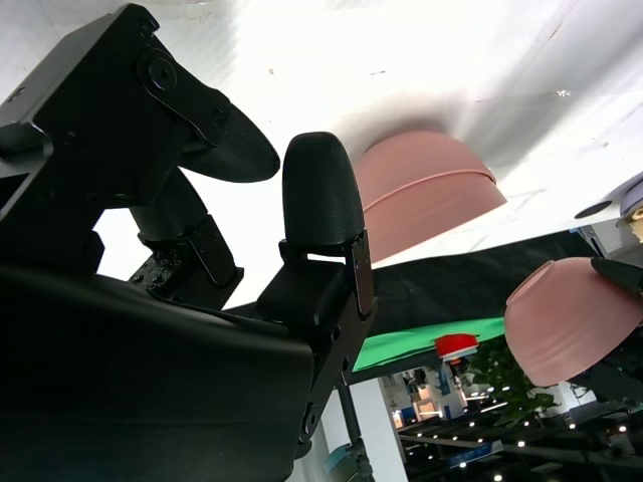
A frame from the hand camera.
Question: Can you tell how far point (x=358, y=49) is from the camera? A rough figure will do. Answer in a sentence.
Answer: The camera sees point (x=358, y=49) at a depth of 23 cm.

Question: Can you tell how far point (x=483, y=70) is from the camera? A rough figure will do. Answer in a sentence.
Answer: The camera sees point (x=483, y=70) at a depth of 28 cm.

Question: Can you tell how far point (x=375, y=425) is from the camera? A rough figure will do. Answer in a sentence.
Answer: The camera sees point (x=375, y=425) at a depth of 189 cm.

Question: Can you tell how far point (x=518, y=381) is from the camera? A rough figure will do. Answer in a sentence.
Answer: The camera sees point (x=518, y=381) at a depth of 347 cm.

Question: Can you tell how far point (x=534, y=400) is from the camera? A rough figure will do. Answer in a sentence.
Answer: The camera sees point (x=534, y=400) at a depth of 346 cm.

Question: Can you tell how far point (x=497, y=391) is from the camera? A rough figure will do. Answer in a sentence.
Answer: The camera sees point (x=497, y=391) at a depth of 351 cm.

